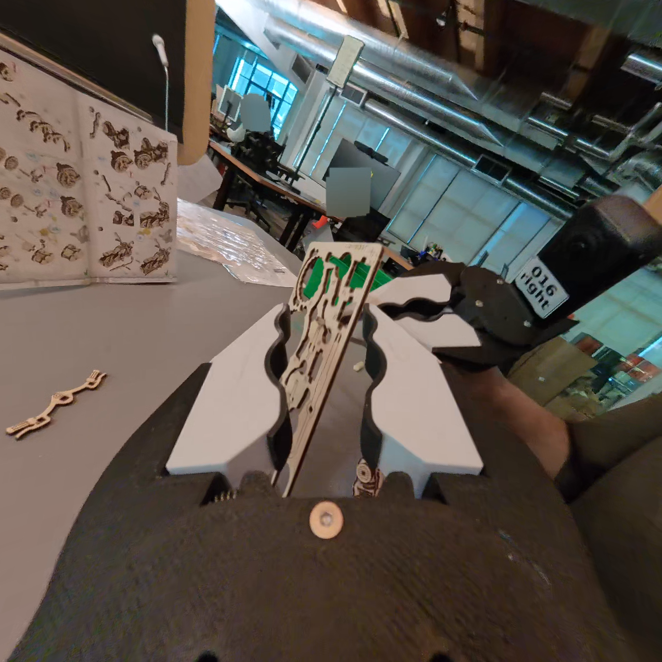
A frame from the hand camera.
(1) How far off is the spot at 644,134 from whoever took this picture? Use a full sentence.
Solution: Relative to the camera, the spot at 644,134 sits at a depth of 2.696 metres.
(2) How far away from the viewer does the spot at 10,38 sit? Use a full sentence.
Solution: The spot at 10,38 has a depth from the camera of 0.205 metres.
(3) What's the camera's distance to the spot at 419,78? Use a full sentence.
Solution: The distance from the camera to the spot at 419,78 is 4.109 metres.
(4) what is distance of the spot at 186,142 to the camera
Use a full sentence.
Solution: The camera is separated from the spot at 186,142 by 0.343 metres.
